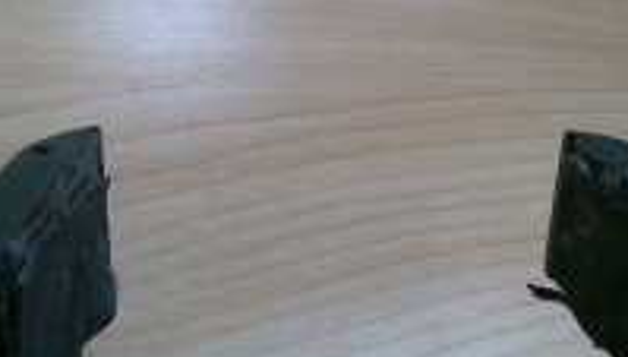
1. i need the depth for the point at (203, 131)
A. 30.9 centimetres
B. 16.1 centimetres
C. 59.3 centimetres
B. 16.1 centimetres
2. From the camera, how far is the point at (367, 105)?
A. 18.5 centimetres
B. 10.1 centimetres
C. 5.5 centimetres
A. 18.5 centimetres
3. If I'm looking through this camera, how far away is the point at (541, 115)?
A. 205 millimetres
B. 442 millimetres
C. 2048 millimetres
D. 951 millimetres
A. 205 millimetres
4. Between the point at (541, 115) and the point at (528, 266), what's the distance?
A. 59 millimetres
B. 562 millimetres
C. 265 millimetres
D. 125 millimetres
A. 59 millimetres
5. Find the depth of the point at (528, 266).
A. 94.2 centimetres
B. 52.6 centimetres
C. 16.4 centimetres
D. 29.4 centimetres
C. 16.4 centimetres
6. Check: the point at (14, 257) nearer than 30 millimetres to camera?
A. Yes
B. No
B. No
